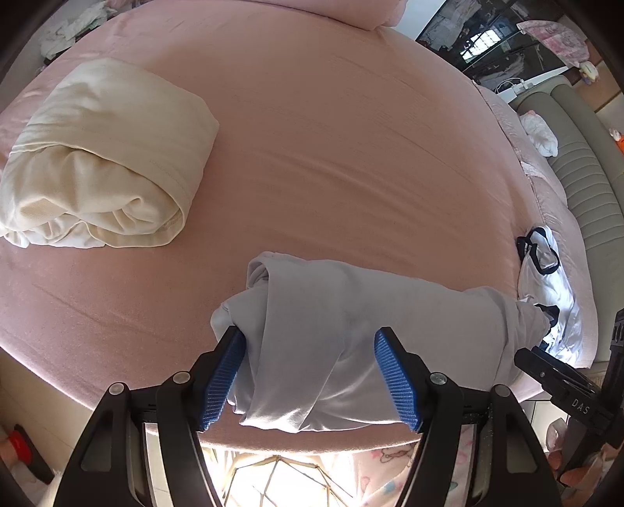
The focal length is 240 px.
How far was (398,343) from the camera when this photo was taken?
9.3cm

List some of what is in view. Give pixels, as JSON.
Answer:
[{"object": "padded grey-green headboard", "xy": [585, 163]}]

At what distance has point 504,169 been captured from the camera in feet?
1.357

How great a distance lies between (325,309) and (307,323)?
0.012 metres

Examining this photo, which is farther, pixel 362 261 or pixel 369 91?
pixel 369 91

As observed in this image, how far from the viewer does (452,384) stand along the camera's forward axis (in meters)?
0.064

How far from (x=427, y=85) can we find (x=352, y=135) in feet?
1.369

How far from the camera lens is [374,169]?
23.4 cm

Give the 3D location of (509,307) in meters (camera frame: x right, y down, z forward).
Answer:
(0.201, 0.041, 0.175)

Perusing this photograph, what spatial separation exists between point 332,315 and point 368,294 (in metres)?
0.028

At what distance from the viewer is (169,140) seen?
102 mm

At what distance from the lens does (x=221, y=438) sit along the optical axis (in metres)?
0.123

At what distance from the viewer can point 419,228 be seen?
0.229 metres

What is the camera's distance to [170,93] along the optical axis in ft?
0.355

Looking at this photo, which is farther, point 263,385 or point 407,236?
point 407,236

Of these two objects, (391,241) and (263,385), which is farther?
(391,241)

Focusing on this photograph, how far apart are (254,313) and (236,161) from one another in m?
0.141

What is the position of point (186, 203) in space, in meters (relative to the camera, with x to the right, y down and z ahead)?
(-0.062, -0.032, 0.108)
